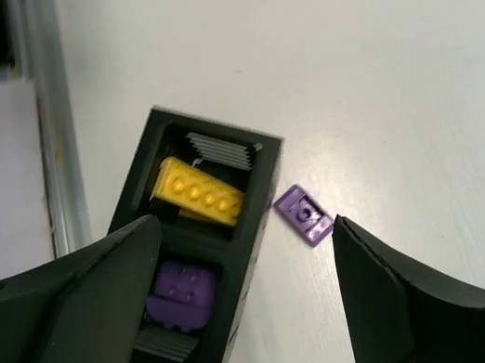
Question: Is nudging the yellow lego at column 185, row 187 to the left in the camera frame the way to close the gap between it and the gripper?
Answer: no

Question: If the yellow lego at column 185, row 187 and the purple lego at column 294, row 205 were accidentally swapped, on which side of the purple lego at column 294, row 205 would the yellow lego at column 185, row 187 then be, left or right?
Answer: right

